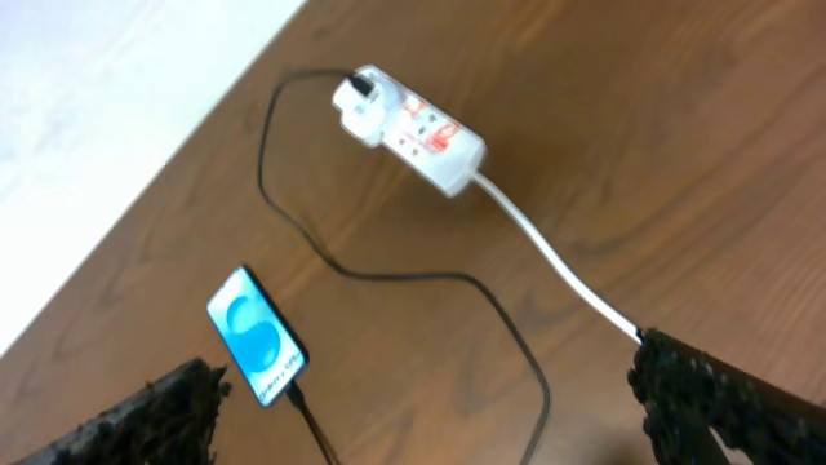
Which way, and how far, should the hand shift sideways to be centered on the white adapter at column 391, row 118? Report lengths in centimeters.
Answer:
2.1 cm to the left
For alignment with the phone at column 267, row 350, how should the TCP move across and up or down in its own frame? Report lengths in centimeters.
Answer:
15.7 cm to the left and 23.8 cm down
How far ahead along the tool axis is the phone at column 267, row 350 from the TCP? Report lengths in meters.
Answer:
approx. 0.290 m
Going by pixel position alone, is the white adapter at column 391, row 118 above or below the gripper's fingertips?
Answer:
above
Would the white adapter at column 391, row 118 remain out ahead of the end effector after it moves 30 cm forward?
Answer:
yep
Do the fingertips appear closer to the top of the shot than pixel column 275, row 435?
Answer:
yep
